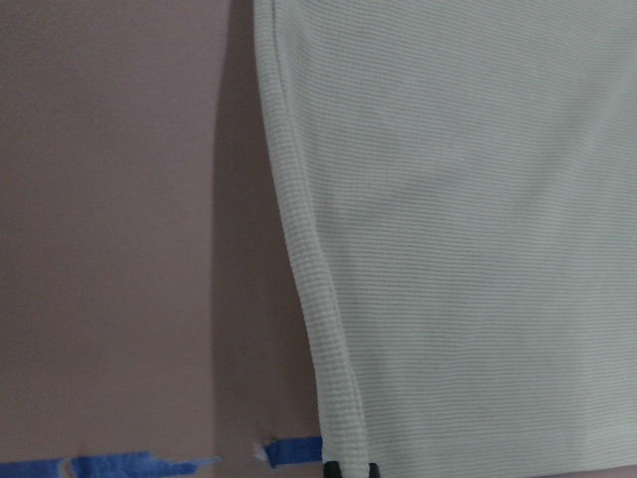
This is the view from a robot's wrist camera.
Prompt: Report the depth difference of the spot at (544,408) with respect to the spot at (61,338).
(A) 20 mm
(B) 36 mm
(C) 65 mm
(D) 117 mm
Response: C

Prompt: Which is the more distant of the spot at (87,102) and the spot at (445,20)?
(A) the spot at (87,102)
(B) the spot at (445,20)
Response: B

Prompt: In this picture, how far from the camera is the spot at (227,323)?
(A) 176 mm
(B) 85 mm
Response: A

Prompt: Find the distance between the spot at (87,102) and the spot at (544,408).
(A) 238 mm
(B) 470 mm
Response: A

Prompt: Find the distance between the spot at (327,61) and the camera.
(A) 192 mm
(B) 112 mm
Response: A

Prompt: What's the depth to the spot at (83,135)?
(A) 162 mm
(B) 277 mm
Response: A

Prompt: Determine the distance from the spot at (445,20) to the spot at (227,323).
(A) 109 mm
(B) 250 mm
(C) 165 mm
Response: C

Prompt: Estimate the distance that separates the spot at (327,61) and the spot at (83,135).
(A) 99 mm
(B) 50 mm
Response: A

